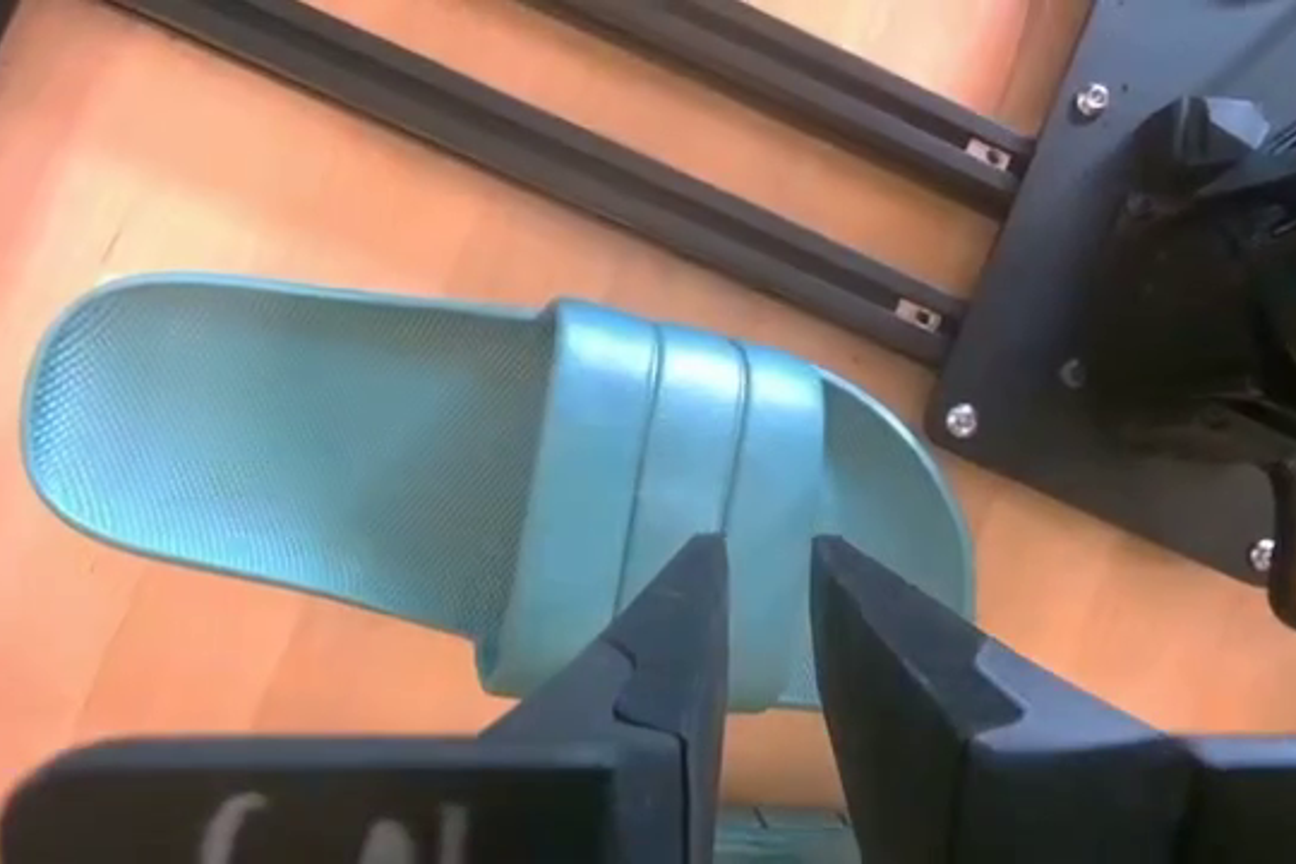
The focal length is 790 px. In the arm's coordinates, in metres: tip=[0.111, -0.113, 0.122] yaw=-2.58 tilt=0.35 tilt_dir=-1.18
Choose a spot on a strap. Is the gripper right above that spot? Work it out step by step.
Strap: pixel (697, 469)
Spot straight below the gripper: (724, 497)
Error right in the image: about -0.007 m
Error up in the image: about 0.008 m
Image right, in the arm's axes = (cos(yaw), sin(yaw)) = (cos(-2.58), sin(-2.58)) = (-0.846, -0.533)
Image up, in the arm's axes = (-sin(yaw), cos(yaw)) = (0.533, -0.846)
Move = error right * image right + error up * image up = -0.007 * (-0.846, -0.533) + 0.008 * (0.533, -0.846) = (0.010, -0.003) m
Target = tip + move = (0.111, -0.113) + (0.010, -0.003) = (0.121, -0.116) m
Length of the move = sqrt(0.010^2 + (-0.003)^2) = 0.010 m
Lined up (within 0.02 m)? 0.010 < 0.02, so yes
